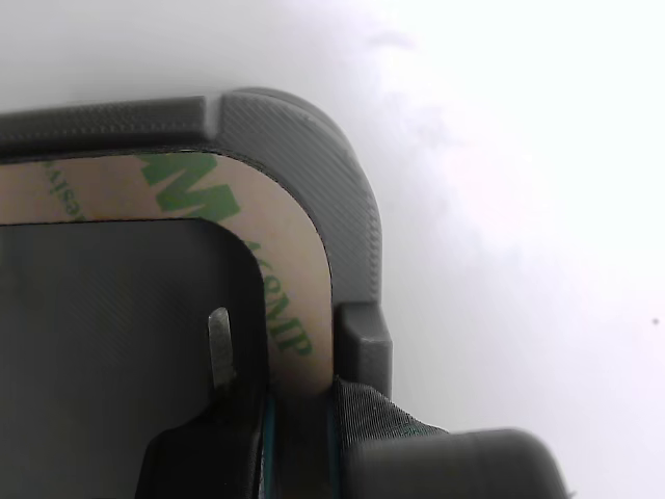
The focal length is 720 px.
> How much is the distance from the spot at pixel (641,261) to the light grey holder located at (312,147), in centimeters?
12.1 centimeters
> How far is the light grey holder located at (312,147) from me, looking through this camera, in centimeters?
14.2 centimeters
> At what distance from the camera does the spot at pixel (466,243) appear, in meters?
0.204 meters
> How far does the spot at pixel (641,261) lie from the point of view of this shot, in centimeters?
20.7 centimeters
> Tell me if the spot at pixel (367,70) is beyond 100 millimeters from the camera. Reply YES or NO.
YES
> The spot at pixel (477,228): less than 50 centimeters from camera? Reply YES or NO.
YES
